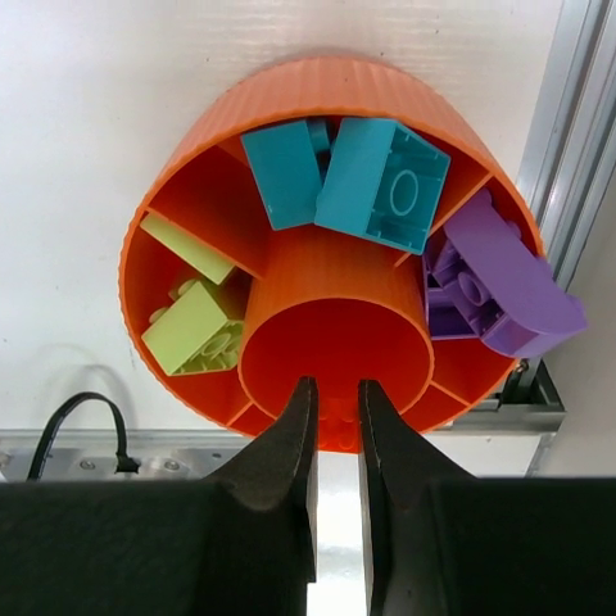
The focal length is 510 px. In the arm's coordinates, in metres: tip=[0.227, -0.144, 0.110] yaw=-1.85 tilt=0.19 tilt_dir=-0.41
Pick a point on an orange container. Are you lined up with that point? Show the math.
Orange container: at (316, 77)
Where the gripper would land: (334, 197)
Offset right in the picture ≈ -0.005 m
Offset up in the picture ≈ 0.068 m
Picture right, in the arm's axes = (cos(yaw), sin(yaw)) = (cos(-1.85), sin(-1.85)) = (-0.276, -0.961)
Picture up, in the arm's axes = (-sin(yaw), cos(yaw)) = (0.961, -0.276)
Move = offset right · picture right + offset up · picture up = -0.005 · (-0.276, -0.961) + 0.068 · (0.961, -0.276) = (0.067, -0.014) m
Target = tip + move = (0.227, -0.144) + (0.067, -0.014) = (0.294, -0.158) m
Length of the move = √(0.067² + (-0.014)²) = 0.068 m
Lined up (within 0.02 m)? 0.068 ≥ 0.02, so no
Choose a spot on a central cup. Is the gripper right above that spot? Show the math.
Central cup: at (334, 327)
Where the gripper would land: (334, 197)
Offset right in the picture ≈ -0.002 m
Offset up in the picture ≈ -0.023 m
Picture right, in the arm's axes = (cos(yaw), sin(yaw)) = (cos(-1.85), sin(-1.85)) = (-0.276, -0.961)
Picture up, in the arm's axes = (-sin(yaw), cos(yaw)) = (0.961, -0.276)
Move = offset right · picture right + offset up · picture up = -0.002 · (-0.276, -0.961) + (-0.023) · (0.961, -0.276) = (-0.022, 0.008) m
Target = tip + move = (0.227, -0.144) + (-0.022, 0.008) = (0.205, -0.136) m
Length of the move = √((-0.022)² + 0.008²) = 0.023 m
Lined up (within 0.02 m)? 0.023 ≥ 0.02, so no
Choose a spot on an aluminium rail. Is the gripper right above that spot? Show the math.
Aluminium rail: at (597, 116)
Where the gripper would land: (334, 197)
Offset right in the picture ≈ 0.132 m
Offset up in the picture ≈ 0.032 m
Picture right, in the arm's axes = (cos(yaw), sin(yaw)) = (cos(-1.85), sin(-1.85)) = (-0.276, -0.961)
Picture up, in the arm's axes = (-sin(yaw), cos(yaw)) = (0.961, -0.276)
Move = offset right · picture right + offset up · picture up = 0.132 · (-0.276, -0.961) + 0.032 · (0.961, -0.276) = (-0.006, -0.136) m
Target = tip + move = (0.227, -0.144) + (-0.006, -0.136) = (0.221, -0.280) m
Length of the move = √((-0.006)² + (-0.136)²) = 0.136 m
Lined up (within 0.02 m)? 0.136 ≥ 0.02, so no
